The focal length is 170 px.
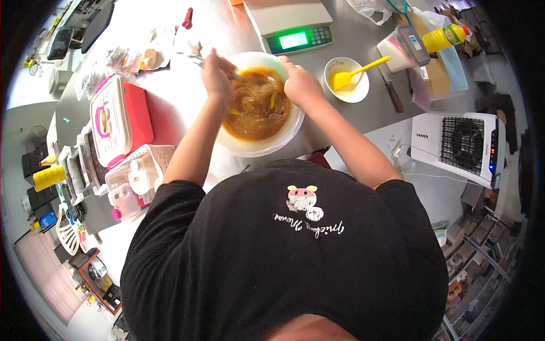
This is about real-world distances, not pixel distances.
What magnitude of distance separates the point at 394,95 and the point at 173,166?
2.125 feet

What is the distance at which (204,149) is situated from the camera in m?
0.299

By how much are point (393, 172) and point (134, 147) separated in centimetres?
64.4

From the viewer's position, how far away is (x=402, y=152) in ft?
4.156

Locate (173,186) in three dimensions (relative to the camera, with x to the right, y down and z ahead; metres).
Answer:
(-0.159, 0.022, 0.267)

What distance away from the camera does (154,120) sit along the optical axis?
471 millimetres

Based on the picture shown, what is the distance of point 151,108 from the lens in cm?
45.9

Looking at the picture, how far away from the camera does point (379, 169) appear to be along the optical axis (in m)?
0.252

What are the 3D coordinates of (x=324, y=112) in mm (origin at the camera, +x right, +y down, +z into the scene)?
(107, -114, 297)

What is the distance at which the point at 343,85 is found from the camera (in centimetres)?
39.8

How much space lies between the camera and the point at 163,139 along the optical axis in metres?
0.491

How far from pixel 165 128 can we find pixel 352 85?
59.0cm

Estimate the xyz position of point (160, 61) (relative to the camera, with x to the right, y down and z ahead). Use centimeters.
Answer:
(-36.1, -38.0, 41.5)

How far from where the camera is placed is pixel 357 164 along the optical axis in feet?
0.910

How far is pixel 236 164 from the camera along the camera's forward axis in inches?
19.30
